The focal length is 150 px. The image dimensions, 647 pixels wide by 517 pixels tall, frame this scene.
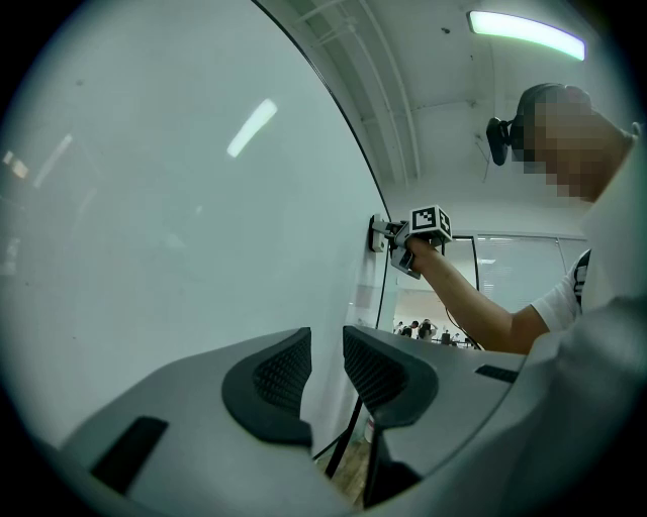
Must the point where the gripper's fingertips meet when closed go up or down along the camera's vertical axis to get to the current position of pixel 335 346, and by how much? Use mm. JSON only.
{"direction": "down", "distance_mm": 136}

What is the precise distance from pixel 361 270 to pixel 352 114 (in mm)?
1886

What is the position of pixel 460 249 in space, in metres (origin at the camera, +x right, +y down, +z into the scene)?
(2.593, -0.110, 2.335)

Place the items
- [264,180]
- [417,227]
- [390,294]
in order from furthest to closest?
[390,294] → [417,227] → [264,180]

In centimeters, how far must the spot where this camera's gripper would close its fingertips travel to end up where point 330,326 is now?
18.2

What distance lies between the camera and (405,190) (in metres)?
2.06

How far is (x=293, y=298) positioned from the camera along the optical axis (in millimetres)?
200

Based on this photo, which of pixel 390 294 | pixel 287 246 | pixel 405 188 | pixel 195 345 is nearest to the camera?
pixel 195 345

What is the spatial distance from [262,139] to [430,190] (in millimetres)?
2528

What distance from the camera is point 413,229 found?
1.001 ft

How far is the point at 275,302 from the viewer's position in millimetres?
176

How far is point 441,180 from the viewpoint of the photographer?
185.3cm

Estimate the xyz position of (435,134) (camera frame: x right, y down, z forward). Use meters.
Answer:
(1.472, -1.608, 1.431)

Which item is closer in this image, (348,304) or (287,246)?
(287,246)

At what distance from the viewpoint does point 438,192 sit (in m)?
1.82

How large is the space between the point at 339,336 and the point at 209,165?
13.83 inches

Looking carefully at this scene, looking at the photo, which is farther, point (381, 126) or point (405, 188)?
point (405, 188)

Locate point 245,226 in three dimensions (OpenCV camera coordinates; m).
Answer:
(-0.081, -0.030, 0.145)

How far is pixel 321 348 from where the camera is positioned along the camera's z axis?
25.1 cm

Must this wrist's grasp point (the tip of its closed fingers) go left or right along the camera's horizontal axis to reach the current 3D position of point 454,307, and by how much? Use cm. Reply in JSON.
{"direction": "right", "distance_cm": 27.3}

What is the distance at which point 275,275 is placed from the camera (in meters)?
0.18

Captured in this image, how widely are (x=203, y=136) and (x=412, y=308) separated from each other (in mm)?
3885

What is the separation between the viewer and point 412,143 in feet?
5.17

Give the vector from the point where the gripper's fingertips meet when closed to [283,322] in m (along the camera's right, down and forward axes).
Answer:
(-0.060, 0.033, 0.074)

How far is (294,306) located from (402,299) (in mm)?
3708

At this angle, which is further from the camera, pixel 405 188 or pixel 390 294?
pixel 405 188

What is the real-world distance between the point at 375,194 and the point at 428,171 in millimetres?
2354
